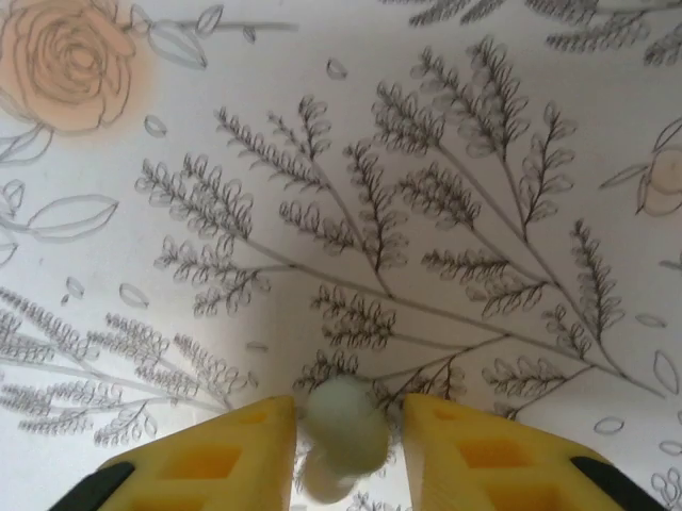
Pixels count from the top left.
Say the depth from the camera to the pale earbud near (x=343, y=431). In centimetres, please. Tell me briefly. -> Roughly 8.8 cm from the viewpoint.
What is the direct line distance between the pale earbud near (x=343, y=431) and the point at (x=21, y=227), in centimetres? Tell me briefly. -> Around 8.2 cm, point to point.
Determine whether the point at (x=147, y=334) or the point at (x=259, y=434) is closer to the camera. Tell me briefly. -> It looks like the point at (x=259, y=434) is nearer.
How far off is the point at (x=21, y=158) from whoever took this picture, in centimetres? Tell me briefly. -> I'd estimate 8.5 cm.
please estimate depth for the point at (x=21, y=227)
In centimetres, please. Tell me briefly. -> Roughly 8.9 cm.
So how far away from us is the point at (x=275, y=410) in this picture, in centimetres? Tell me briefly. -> That's 8.1 cm.
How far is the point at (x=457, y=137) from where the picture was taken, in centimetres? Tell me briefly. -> The camera is 8.1 cm from the point at (x=457, y=137).
